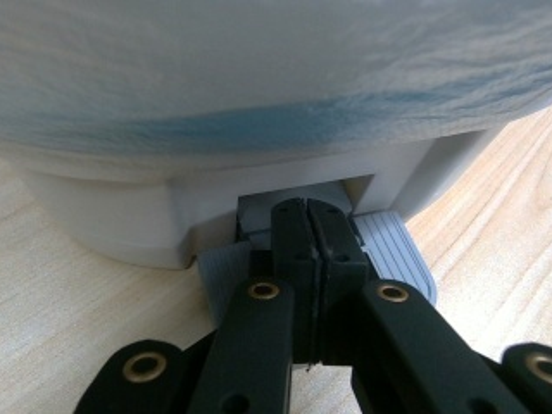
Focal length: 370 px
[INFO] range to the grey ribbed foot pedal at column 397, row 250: 10 cm
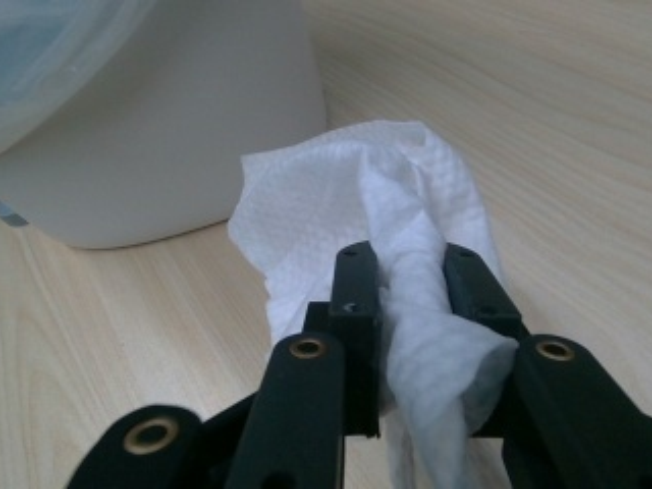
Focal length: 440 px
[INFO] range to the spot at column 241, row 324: 20 cm
